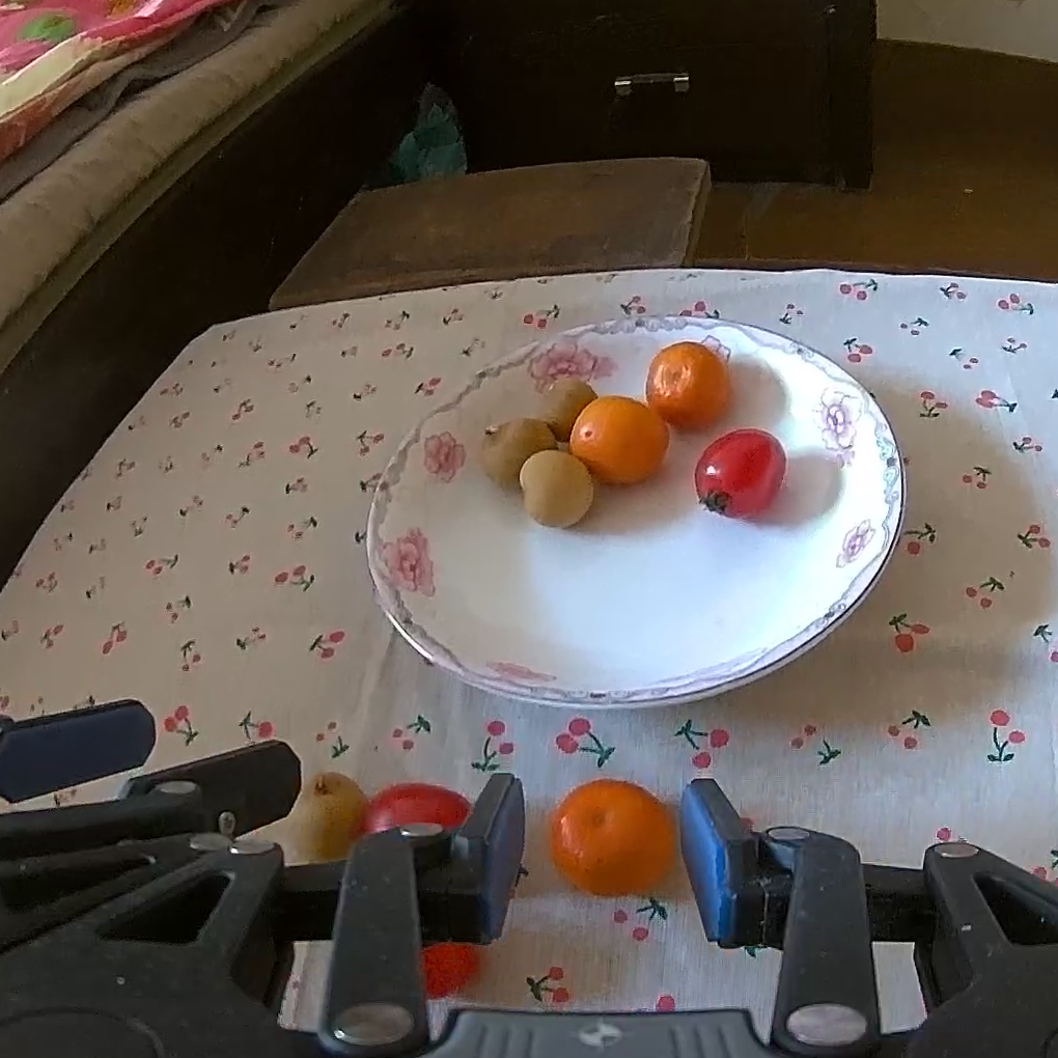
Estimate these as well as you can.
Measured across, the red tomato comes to 3.2 centimeters.
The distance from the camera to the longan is 21.6 centimeters.
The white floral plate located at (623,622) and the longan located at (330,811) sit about 11.3 centimeters from each other.
